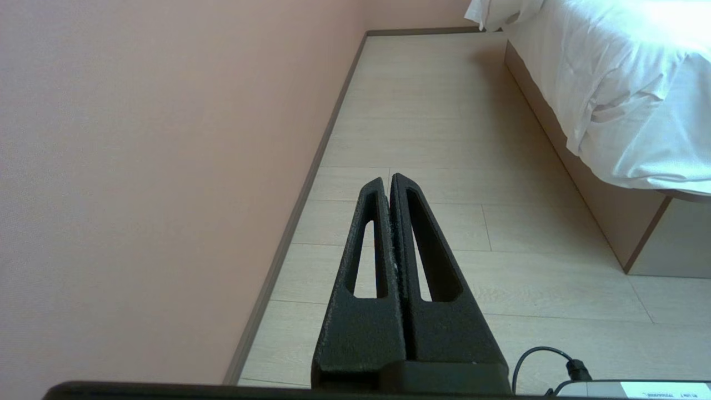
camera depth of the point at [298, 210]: 43.1 inches
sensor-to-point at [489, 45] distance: 88.4 inches
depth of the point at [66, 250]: 14.6 inches
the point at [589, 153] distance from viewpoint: 28.0 inches
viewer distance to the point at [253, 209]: 31.9 inches
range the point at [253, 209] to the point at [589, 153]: 28.0 inches
